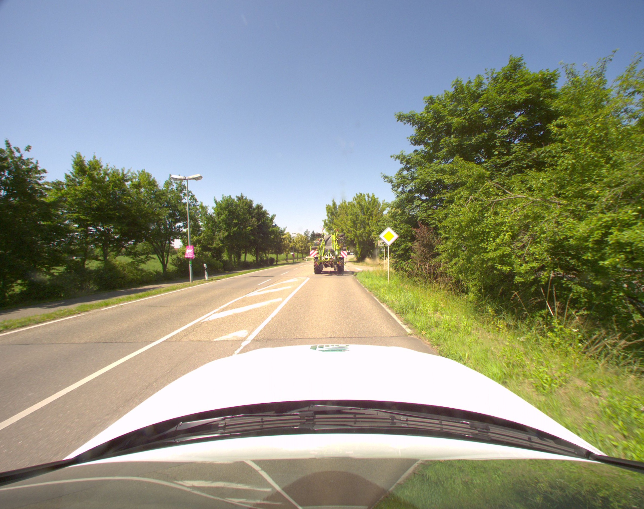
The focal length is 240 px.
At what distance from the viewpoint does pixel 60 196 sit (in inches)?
561

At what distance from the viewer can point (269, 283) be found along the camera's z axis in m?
13.1

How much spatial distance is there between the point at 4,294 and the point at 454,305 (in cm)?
1668

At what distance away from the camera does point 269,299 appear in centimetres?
824

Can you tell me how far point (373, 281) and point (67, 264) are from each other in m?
17.1

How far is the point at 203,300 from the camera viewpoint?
8.24 metres

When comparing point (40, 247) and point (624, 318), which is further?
point (40, 247)

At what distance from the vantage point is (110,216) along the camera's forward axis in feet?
49.5

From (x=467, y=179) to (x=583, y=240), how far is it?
7.81 feet

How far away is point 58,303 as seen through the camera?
10707 millimetres

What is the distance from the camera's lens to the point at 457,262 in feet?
23.3

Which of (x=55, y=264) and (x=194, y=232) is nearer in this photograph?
(x=55, y=264)

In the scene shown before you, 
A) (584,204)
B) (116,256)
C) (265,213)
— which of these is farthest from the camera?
(265,213)

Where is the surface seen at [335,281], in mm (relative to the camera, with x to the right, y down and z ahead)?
(483, 1547, 13081)

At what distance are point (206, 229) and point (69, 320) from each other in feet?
80.0

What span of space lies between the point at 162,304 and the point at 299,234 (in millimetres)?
70400

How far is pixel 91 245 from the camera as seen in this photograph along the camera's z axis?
50.1ft

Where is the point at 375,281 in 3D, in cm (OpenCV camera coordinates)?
(241, 138, 1188)

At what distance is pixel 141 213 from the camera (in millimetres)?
17253

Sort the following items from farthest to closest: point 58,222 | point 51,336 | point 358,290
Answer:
point 58,222, point 358,290, point 51,336

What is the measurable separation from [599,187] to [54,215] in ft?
69.8

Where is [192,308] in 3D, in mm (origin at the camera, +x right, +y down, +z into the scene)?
(-3968, 1620, 7138)
